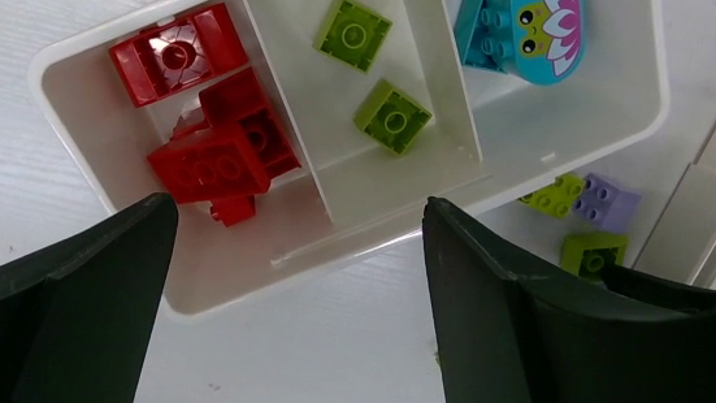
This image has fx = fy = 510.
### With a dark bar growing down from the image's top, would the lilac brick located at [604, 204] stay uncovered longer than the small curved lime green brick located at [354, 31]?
yes

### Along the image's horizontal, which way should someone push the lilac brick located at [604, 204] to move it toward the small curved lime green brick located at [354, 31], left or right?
left

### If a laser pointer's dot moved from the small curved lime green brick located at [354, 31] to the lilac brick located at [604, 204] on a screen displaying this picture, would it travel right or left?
right

